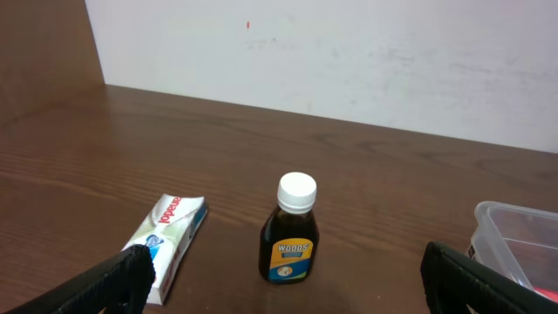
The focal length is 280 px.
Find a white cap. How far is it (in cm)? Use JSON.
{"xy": [297, 183], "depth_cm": 22.1}
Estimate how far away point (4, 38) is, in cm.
45.4
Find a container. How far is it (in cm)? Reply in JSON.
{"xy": [514, 240], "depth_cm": 25.0}
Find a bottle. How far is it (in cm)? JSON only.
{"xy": [289, 235], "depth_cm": 23.2}
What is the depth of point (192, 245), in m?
0.298
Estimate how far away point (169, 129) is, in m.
0.508
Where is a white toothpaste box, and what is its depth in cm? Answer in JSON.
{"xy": [167, 229], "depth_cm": 27.3}
